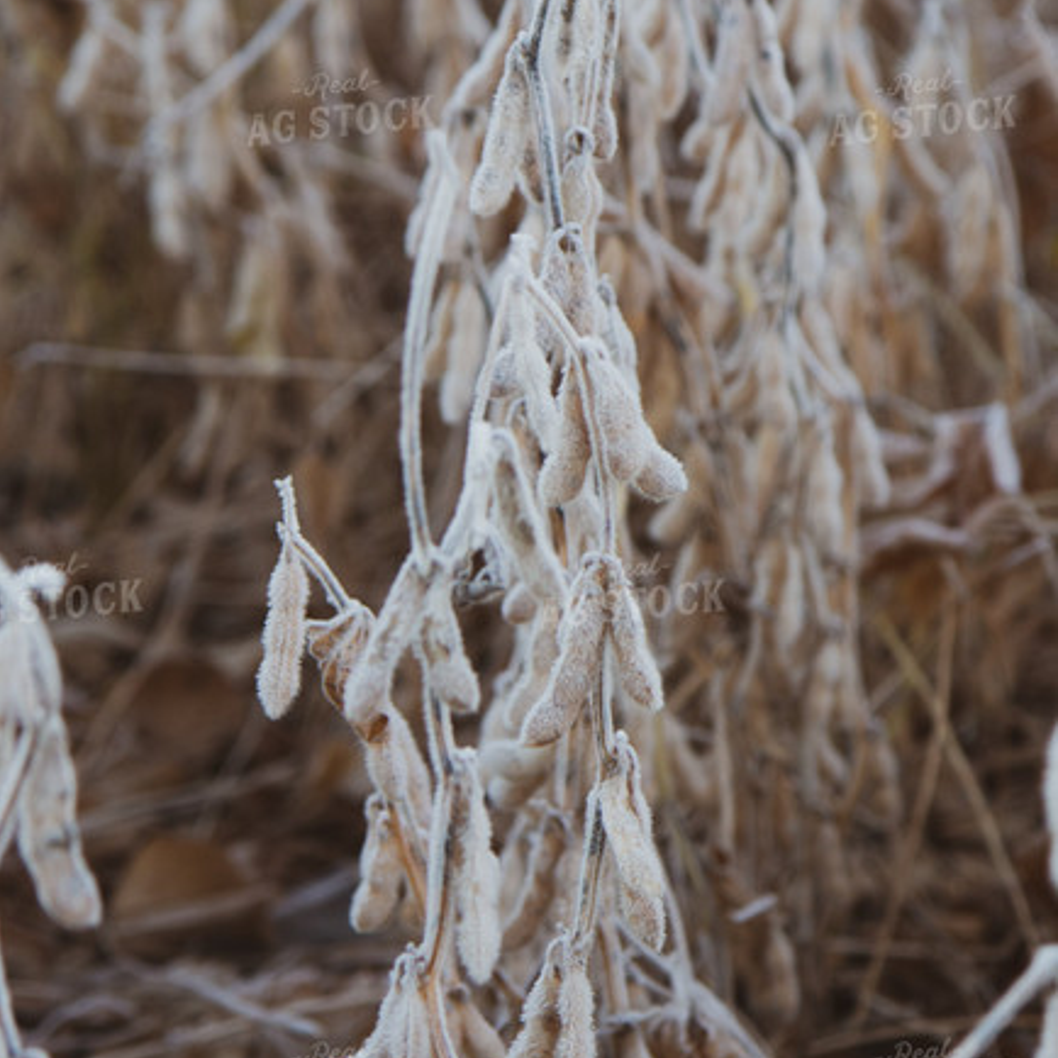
What's the fuzzy seed pod at pixel (x=474, y=871)'s width? [cm]

1.2 cm

What is the real-world size of the dried soybean pod at pixel (x=635, y=847) at its longest? [cm]

4.9 cm

How wide must the gripper open to fit around the dried soybean pod at pixel (x=635, y=847)? [cm]

1.0 cm

